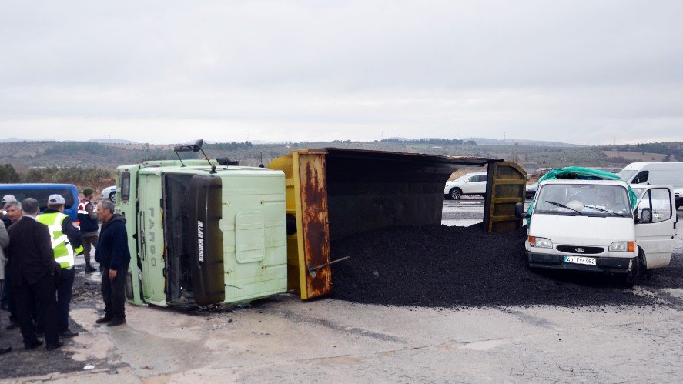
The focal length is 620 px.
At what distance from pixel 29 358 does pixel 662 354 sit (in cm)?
637

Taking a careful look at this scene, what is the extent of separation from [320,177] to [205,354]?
3.07 metres

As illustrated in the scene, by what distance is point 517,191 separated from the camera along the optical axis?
45.2 ft

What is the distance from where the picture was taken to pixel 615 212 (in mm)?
9919

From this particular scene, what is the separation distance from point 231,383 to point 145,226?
3.18 m

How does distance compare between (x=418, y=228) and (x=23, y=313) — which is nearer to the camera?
(x=23, y=313)

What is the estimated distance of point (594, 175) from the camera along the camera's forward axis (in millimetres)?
11960

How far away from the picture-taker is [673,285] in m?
10.1

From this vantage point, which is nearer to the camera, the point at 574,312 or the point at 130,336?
the point at 130,336

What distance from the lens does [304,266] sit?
8.30 m

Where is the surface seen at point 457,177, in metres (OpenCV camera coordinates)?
(6.72, -0.85, 35.95)

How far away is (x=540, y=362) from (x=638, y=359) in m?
1.03

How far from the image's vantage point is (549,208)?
33.8 ft

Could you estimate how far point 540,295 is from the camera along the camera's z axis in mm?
8959

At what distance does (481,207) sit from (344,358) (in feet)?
72.0

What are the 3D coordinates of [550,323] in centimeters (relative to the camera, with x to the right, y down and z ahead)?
(257, 162, 765)

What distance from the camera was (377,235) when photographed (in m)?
11.0

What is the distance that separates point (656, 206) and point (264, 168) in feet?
22.4

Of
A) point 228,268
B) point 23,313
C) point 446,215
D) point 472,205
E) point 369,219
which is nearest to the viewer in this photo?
point 23,313

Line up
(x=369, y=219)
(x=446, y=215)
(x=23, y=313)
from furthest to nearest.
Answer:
(x=446, y=215)
(x=369, y=219)
(x=23, y=313)

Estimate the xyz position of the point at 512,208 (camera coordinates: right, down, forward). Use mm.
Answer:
(3817, 360, 13839)

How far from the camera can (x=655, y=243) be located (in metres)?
10.4

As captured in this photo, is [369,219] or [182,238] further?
[369,219]
